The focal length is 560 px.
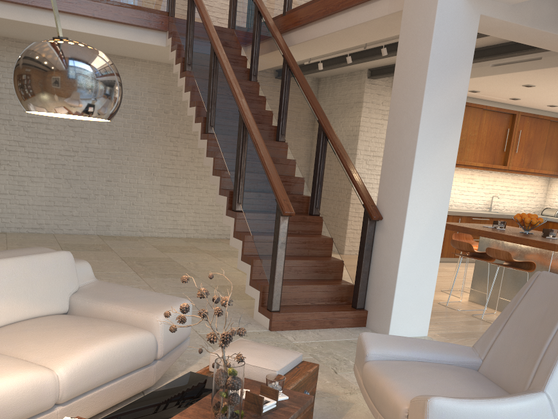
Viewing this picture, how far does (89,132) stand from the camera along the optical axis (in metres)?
9.22

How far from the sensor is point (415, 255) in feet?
16.2

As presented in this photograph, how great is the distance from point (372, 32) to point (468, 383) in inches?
178

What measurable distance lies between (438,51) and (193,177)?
6005mm

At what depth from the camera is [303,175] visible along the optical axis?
251 inches

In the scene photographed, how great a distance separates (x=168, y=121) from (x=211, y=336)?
8.09m

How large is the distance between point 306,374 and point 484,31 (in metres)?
3.94

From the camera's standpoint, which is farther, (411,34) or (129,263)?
(129,263)

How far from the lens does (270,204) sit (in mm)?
5034

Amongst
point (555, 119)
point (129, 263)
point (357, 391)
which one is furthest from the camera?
point (555, 119)

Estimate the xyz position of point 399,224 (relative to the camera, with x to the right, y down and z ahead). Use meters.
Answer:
(1.04, 0.13, 4.91)

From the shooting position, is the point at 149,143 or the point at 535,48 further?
the point at 149,143

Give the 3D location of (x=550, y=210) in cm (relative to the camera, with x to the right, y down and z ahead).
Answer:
(537, 3, 1137)

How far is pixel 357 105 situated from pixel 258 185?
4891 mm

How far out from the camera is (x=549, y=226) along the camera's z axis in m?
10.9

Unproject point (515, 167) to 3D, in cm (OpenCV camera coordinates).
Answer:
(433, -75, 1065)

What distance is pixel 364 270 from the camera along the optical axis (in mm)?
5203

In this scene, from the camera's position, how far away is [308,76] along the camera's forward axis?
35.5 feet

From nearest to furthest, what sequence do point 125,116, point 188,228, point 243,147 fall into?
point 243,147, point 125,116, point 188,228

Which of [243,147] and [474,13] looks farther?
[243,147]

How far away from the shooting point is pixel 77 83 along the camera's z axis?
1656mm

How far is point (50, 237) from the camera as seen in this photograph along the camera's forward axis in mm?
8738

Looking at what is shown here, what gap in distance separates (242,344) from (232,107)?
3.41 m
